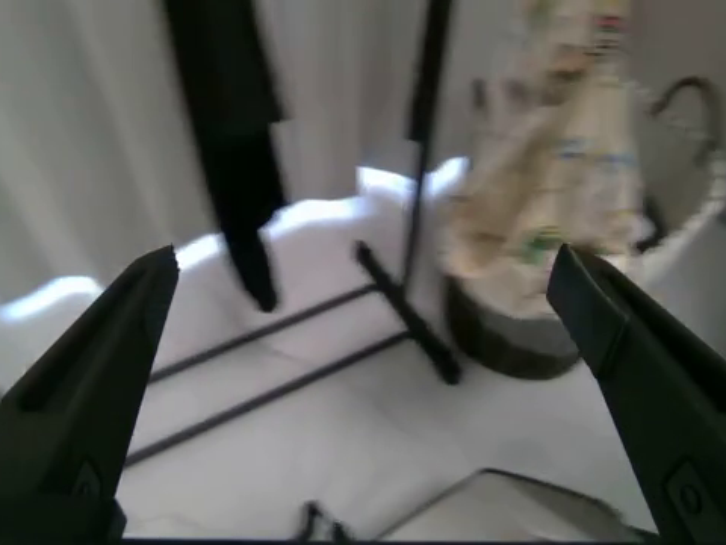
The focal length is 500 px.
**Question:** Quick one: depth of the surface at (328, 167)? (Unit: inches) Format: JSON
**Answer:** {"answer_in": 47.4}

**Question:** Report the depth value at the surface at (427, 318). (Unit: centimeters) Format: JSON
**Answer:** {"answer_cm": 104.8}

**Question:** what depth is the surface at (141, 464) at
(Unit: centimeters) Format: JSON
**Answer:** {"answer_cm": 80.3}

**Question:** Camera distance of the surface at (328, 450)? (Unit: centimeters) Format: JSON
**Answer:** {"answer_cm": 84.7}

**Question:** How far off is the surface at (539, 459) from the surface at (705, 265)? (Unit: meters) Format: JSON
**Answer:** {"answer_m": 0.685}

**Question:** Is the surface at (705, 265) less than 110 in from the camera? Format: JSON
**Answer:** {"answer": true}

